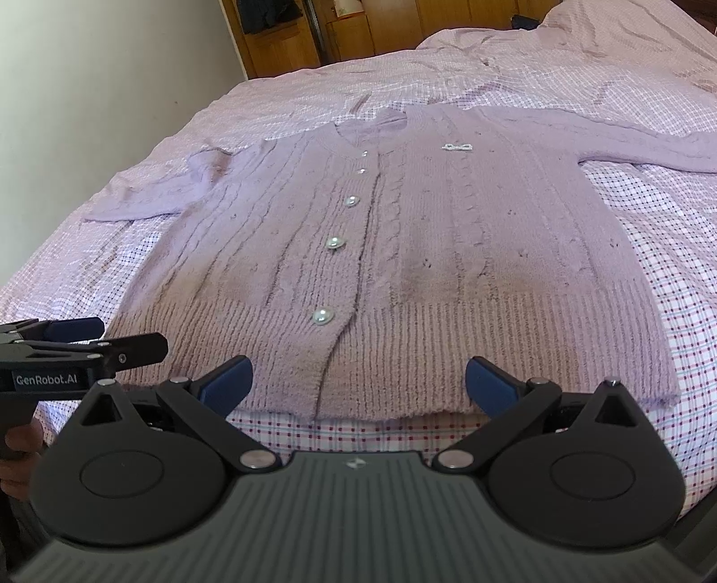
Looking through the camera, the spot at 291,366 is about 18.2 cm away.
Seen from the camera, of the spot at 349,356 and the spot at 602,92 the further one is the spot at 602,92.
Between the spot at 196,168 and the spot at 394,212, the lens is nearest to the spot at 394,212.
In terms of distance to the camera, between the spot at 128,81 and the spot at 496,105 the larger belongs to the spot at 128,81.
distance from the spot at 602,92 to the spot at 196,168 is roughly 76.9 cm
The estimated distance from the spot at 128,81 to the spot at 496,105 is 274.0 cm.
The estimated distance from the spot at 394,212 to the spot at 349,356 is 13.2 cm.
